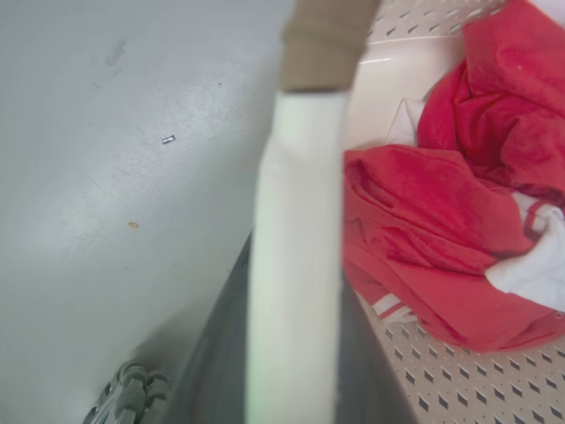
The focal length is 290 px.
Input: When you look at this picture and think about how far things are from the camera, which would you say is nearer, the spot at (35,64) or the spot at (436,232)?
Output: spot at (436,232)
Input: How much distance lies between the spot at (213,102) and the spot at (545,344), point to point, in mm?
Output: 315
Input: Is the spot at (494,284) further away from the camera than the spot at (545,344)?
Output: no
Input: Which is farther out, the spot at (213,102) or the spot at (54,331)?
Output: spot at (54,331)
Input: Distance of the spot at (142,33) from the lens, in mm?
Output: 211
